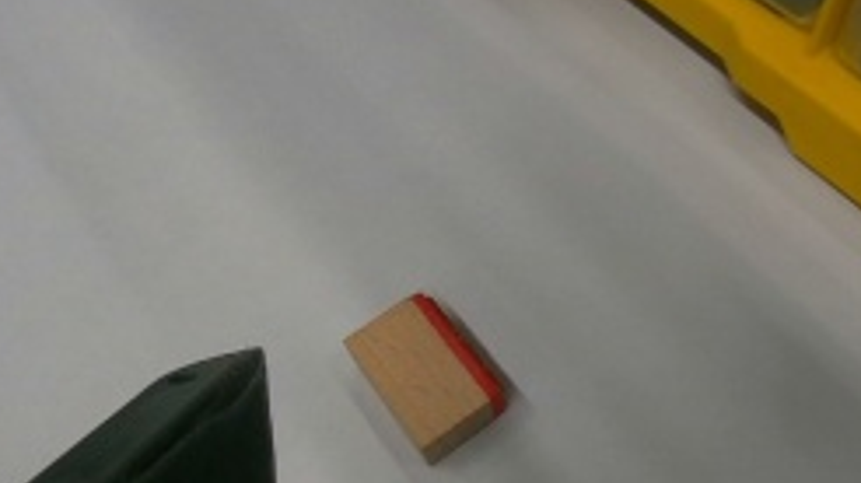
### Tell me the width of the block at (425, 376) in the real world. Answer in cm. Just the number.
2.6

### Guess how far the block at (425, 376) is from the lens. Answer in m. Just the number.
0.182

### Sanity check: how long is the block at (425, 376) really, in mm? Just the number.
37

